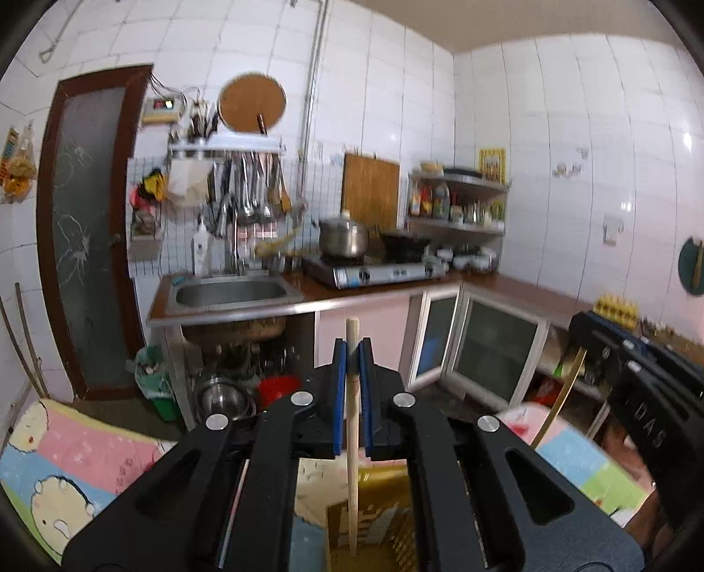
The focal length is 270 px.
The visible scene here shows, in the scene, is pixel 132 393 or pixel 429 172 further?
pixel 429 172

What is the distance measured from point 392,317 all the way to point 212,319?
83.6 cm

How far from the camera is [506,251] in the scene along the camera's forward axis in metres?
1.747

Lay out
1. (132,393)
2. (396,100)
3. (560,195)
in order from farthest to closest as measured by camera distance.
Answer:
(396,100), (560,195), (132,393)

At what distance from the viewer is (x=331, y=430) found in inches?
2.64

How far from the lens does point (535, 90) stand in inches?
50.01

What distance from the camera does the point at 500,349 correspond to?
129.0 cm

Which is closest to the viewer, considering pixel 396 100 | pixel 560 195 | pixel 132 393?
pixel 132 393

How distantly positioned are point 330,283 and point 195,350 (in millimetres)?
890

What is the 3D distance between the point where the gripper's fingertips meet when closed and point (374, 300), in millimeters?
996

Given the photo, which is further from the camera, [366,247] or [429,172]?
[429,172]

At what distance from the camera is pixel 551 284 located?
4.825 feet

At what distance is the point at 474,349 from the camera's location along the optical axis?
1449 mm

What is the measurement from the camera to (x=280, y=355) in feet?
4.363

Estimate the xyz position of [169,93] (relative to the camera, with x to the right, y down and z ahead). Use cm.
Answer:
(-90.5, -92.3, 87.3)

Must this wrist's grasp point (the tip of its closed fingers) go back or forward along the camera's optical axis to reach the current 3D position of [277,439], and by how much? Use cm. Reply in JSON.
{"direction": "back", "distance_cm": 7.2}

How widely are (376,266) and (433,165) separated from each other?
37.32 inches

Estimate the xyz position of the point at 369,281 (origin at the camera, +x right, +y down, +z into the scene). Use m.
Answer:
(0.076, 0.004, 1.178)

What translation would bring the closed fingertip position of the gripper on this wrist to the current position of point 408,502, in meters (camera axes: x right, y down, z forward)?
(0.049, 0.158, 0.042)

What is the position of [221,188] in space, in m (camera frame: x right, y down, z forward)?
(-0.627, -0.443, 1.155)

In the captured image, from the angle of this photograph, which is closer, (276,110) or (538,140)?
(276,110)

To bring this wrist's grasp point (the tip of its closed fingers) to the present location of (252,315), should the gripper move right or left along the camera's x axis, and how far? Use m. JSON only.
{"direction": "left", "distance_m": 0.325}

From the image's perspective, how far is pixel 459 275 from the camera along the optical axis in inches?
64.08

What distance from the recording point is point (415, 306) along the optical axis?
135.3 centimetres

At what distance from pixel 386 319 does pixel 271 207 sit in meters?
0.792

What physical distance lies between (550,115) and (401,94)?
1.101 m

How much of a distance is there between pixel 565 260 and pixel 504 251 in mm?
482
